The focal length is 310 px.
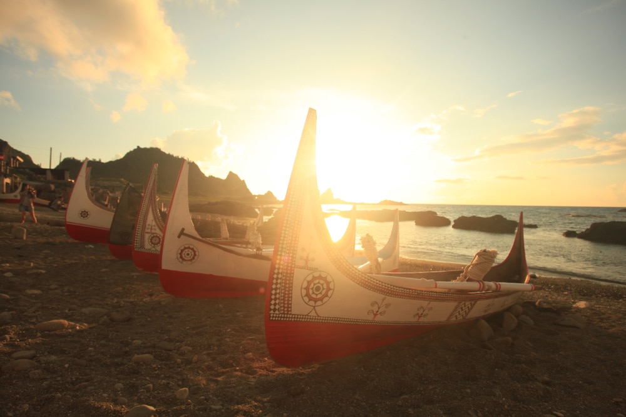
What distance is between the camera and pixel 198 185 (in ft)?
261

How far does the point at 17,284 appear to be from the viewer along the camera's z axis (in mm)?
7242

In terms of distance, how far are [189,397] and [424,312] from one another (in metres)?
3.80

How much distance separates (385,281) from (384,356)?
1.27 m

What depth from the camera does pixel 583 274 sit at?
16.8 metres

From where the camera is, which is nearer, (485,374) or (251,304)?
(485,374)

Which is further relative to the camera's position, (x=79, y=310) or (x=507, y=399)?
(x=79, y=310)

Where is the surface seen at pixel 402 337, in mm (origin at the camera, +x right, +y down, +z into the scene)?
(1602, 2327, 5621)

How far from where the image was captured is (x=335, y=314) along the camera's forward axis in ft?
14.7

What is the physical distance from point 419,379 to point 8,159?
49.2 m

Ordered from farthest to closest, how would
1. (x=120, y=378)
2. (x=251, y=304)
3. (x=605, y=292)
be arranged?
(x=605, y=292), (x=251, y=304), (x=120, y=378)

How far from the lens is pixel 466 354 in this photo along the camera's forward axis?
546 centimetres

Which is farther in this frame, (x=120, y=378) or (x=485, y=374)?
(x=485, y=374)

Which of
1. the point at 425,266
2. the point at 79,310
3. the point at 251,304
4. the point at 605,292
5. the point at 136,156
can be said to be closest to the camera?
the point at 79,310

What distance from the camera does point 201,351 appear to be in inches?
203

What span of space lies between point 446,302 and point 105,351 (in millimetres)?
5640

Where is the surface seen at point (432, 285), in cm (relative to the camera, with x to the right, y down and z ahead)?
(205, 133, 539)

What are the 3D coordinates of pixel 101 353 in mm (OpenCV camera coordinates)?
(-3166, 2170, 4676)

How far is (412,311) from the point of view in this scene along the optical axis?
526 cm

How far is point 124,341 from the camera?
17.0 feet

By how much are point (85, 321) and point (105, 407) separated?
10.5ft

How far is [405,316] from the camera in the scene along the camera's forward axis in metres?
5.22

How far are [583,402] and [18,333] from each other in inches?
330
